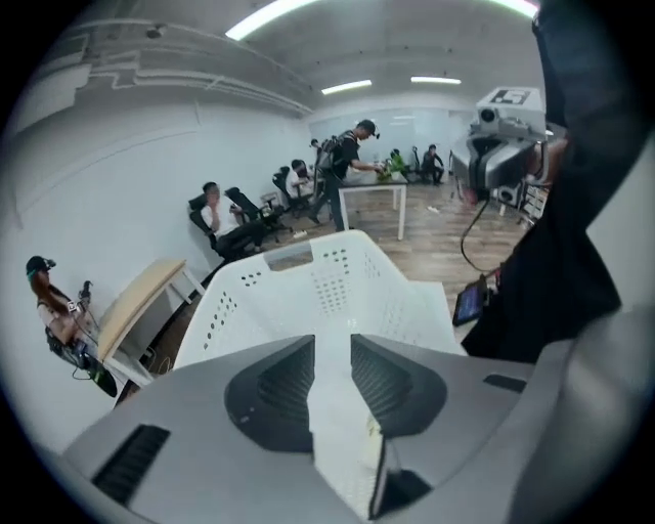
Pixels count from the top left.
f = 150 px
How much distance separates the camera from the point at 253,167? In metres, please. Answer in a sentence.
The point at 253,167 sits 2.62 metres from the camera.
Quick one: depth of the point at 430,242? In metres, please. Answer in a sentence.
The camera sees the point at 430,242 at a depth of 1.88 metres.
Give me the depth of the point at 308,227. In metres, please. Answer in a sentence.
The distance between the lens and the point at 308,227 is 2.78 metres.
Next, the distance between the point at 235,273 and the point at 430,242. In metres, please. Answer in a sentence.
The straight-line distance between the point at 235,273 and the point at 430,242 is 2.25 metres.
